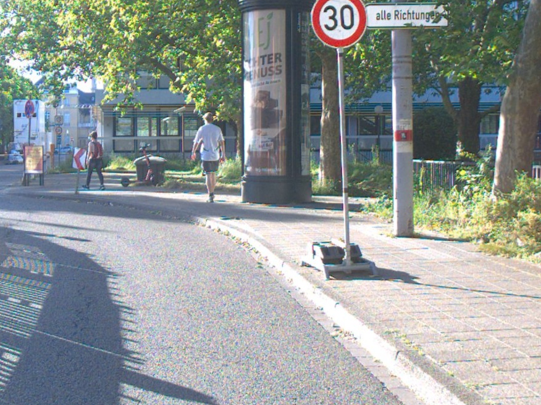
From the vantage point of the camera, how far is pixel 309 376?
6.74 meters

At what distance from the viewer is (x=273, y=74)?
70.0 ft

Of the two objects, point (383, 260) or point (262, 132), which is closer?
point (383, 260)

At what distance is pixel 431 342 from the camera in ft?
23.6

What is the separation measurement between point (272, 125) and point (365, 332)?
13523 millimetres

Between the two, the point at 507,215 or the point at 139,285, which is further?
the point at 507,215

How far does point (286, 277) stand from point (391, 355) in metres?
3.99

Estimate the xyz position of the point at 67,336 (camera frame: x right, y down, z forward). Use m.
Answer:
(-1.59, 1.01, 7.76)

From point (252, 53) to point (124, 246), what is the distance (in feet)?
27.2

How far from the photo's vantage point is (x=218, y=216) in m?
18.1

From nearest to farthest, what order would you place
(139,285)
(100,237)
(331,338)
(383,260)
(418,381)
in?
(418,381), (331,338), (139,285), (383,260), (100,237)

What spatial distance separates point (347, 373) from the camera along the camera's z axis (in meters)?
6.80

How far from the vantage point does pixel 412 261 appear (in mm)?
11480

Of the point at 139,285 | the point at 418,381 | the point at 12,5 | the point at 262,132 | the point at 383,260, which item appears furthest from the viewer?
the point at 12,5

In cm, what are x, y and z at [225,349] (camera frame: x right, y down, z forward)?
(-34, 104, 745)

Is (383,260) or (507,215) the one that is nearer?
(383,260)

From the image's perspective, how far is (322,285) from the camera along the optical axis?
392 inches

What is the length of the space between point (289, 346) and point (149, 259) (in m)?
5.41

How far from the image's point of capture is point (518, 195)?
13.2 m

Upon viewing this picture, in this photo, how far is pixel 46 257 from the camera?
1278 centimetres

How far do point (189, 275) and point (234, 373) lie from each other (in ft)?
15.4

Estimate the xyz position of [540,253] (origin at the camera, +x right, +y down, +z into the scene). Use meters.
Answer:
(3.05, 0.54, 11.82)

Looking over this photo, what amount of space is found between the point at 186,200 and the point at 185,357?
50.2 feet
